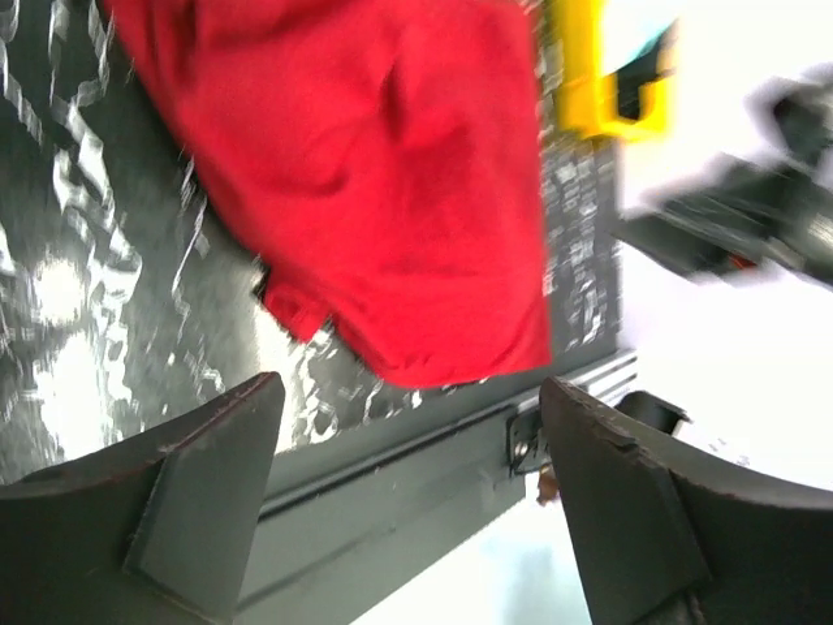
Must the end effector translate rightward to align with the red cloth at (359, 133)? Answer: Nope.
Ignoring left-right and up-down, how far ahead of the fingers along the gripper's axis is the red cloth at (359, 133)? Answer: 0.245 meters.
